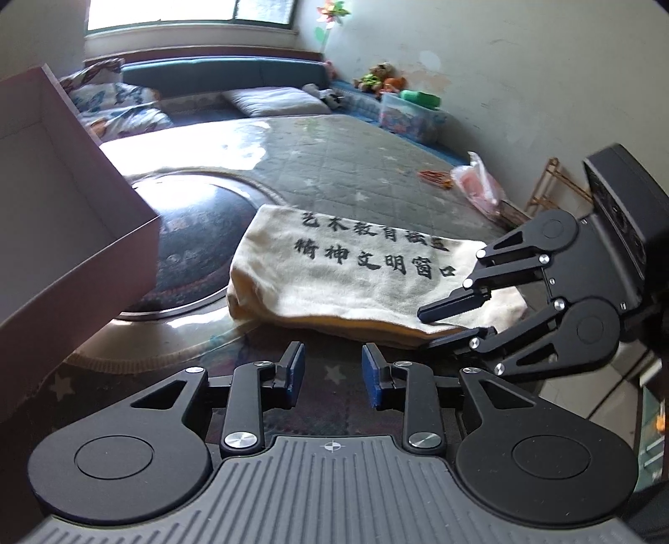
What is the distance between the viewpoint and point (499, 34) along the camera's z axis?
55.25 inches

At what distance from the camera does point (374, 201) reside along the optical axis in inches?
16.66

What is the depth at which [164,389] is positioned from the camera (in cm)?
8.0

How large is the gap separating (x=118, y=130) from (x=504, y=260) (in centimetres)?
167.4

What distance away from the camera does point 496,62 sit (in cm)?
152.4

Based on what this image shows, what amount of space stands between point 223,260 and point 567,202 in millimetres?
2083

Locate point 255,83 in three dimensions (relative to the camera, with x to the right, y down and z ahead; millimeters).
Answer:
(-582, -1428, 1976)

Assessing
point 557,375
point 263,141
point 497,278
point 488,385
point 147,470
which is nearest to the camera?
point 147,470

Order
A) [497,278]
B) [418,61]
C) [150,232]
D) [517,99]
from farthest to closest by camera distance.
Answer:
[418,61], [517,99], [497,278], [150,232]

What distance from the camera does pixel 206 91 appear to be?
5.761 feet

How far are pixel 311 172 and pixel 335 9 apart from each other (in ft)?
8.72

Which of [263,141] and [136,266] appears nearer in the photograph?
[136,266]

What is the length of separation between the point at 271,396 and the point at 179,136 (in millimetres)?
573

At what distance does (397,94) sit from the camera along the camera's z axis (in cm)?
194.3

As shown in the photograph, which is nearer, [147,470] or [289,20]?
[147,470]

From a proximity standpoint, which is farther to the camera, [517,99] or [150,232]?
[517,99]

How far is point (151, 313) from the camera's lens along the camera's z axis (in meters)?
0.22

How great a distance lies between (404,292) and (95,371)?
25.3 centimetres

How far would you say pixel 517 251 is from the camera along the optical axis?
202mm

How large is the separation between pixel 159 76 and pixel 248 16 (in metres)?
1.51

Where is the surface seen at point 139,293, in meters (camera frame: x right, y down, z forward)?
(-0.155, 0.015, 0.214)

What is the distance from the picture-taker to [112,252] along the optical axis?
14.8 cm

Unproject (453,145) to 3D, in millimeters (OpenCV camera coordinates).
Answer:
(872, -940, 2017)
